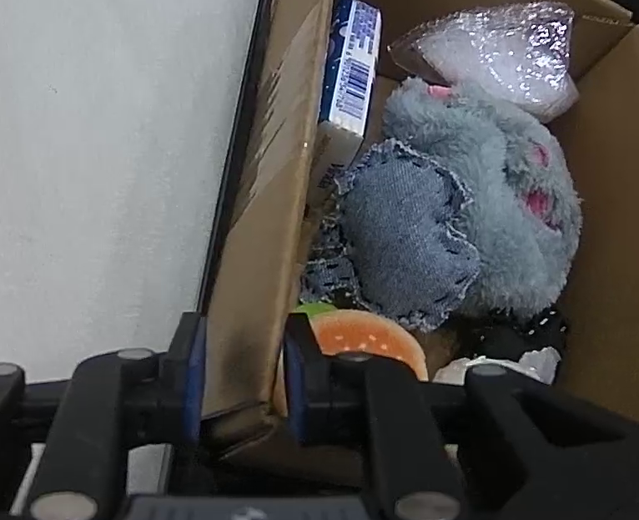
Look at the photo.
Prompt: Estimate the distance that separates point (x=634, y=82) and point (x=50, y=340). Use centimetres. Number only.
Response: 24.2

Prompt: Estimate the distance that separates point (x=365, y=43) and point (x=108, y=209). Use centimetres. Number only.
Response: 11.3

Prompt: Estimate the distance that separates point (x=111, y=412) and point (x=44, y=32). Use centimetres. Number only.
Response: 22.1

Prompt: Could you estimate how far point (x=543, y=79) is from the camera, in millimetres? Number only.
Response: 222

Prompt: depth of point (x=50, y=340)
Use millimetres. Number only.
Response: 202

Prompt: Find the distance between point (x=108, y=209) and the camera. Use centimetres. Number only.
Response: 22.5

